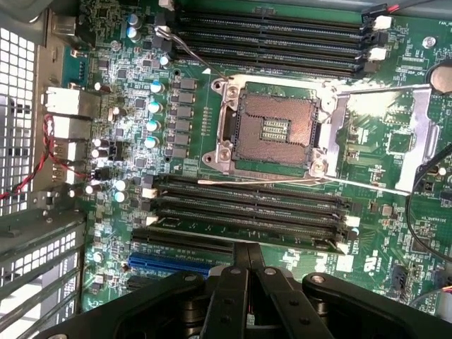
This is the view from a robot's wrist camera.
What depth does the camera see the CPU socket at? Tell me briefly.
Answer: 209 mm.
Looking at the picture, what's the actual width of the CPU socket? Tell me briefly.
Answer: 58 mm, roughly.
